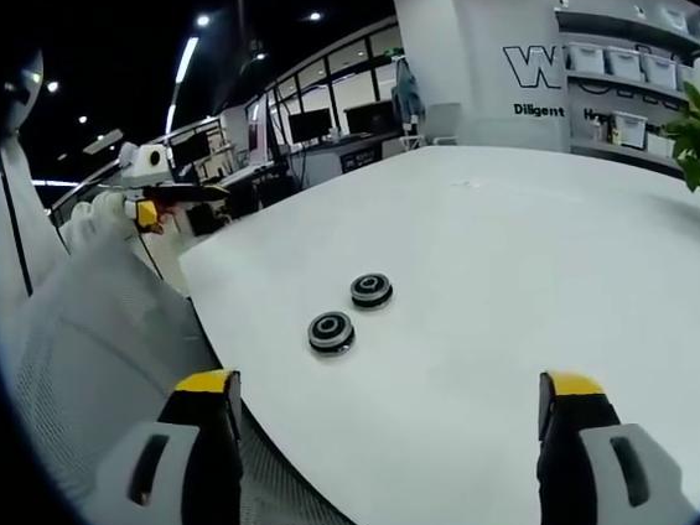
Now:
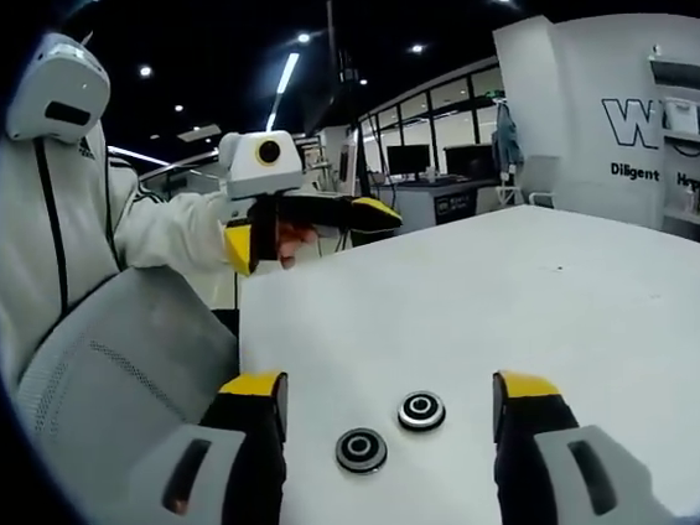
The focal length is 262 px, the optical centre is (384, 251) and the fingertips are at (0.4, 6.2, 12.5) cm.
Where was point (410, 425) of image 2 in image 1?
[365, 300]
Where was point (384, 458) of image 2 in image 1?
[352, 331]
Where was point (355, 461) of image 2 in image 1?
[327, 338]
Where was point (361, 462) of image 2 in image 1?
[331, 338]
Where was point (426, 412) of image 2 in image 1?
[374, 287]
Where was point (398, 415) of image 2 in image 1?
[352, 296]
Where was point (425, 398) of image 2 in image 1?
[372, 277]
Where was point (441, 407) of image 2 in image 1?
[387, 284]
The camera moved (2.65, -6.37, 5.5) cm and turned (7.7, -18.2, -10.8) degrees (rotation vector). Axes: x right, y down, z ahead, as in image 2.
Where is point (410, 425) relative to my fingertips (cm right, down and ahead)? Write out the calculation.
Match in image 1: (365, 300)
Lens distortion: too large to triangulate
Depth by eye ~ 19.1 cm
Right of the camera ~ 2.3 cm
Down from the camera ~ 15.1 cm
Offset = (right, down, depth) - fingertips = (2.3, 15.1, 19.1) - (0.4, 6.2, 12.5) = (1.9, 8.9, 6.6) cm
If I closed now, would that point be between the fingertips? no
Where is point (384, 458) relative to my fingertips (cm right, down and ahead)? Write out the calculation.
Match in image 1: (352, 331)
Lens distortion: too large to triangulate
Depth by eye ~ 16.4 cm
Right of the camera ~ 0.0 cm
Down from the camera ~ 16.8 cm
Offset = (right, down, depth) - fingertips = (0.0, 16.8, 16.4) - (0.4, 6.2, 12.5) = (-0.4, 10.6, 3.9) cm
If I closed now, would that point be between the fingertips? no
